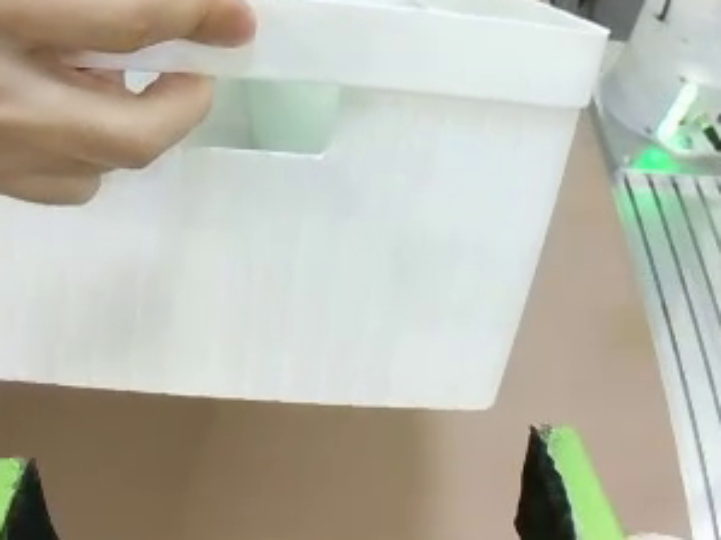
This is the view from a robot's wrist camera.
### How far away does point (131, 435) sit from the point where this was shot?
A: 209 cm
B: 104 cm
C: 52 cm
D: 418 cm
C

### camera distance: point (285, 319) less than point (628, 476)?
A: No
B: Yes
B

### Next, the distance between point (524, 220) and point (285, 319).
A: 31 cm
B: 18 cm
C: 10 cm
C

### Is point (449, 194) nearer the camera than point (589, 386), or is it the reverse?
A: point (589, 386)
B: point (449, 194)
B

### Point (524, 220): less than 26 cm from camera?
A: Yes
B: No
B

